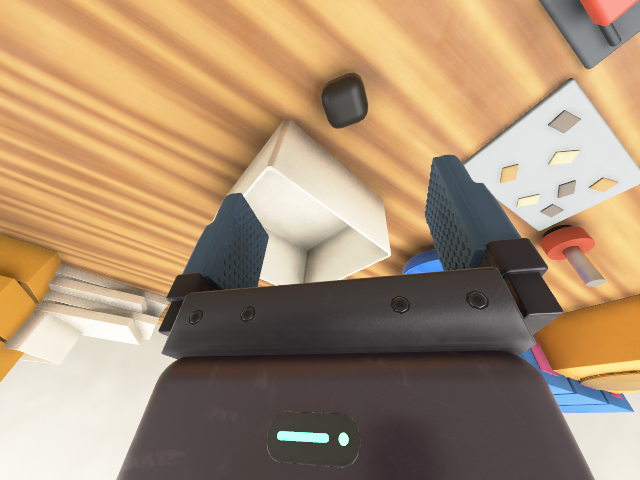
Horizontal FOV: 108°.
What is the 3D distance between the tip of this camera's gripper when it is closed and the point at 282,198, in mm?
280

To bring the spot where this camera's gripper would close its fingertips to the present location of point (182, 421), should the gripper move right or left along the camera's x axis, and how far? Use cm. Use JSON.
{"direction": "left", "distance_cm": 4.1}

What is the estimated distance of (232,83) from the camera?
27.2 centimetres

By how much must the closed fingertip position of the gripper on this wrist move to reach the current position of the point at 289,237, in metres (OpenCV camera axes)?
(-0.070, 0.015, 0.344)

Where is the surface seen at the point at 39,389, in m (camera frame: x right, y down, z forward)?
(-1.786, 0.952, 1.496)

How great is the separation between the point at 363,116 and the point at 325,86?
5.1 cm

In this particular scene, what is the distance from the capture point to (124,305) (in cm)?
69.8

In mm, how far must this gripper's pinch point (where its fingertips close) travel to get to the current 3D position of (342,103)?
171

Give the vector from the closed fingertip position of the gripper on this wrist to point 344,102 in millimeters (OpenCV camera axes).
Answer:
(17, -124, 117)

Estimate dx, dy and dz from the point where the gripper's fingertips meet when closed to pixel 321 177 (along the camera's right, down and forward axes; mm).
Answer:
(-7, -55, 152)

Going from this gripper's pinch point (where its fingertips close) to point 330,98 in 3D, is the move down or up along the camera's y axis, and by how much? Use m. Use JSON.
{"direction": "up", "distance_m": 0.128}

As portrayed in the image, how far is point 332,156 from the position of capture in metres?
0.330

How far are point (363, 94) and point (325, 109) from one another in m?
0.042

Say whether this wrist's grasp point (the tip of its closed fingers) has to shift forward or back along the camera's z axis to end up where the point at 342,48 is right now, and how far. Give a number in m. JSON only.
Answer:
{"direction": "forward", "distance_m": 0.111}

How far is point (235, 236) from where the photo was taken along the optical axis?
0.377 ft

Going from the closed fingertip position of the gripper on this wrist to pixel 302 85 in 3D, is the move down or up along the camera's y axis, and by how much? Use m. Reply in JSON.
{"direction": "up", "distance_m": 0.157}

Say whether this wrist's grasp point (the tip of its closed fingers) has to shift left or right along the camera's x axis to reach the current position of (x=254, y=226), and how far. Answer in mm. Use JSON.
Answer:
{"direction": "left", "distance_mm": 46}

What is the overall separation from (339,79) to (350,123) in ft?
0.143

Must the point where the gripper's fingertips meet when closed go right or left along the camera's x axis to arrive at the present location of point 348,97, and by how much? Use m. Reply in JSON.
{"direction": "right", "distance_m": 0.021}

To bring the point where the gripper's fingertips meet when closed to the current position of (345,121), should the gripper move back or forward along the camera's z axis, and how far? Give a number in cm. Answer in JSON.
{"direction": "forward", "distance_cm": 13.2}
